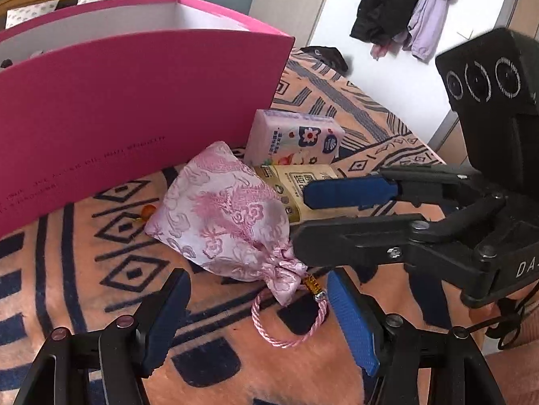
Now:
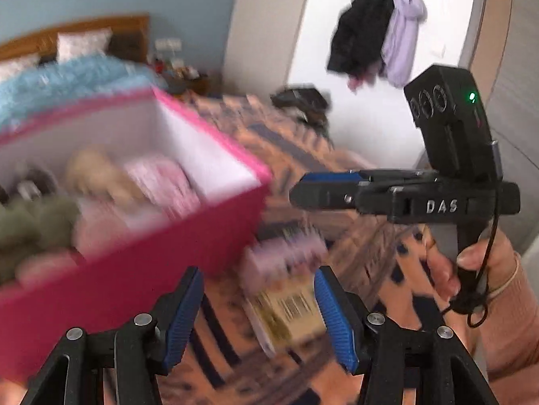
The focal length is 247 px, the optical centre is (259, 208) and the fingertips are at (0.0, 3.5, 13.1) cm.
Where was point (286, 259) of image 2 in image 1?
[300, 126]
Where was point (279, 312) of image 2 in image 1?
[287, 185]
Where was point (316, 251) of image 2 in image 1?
[333, 132]
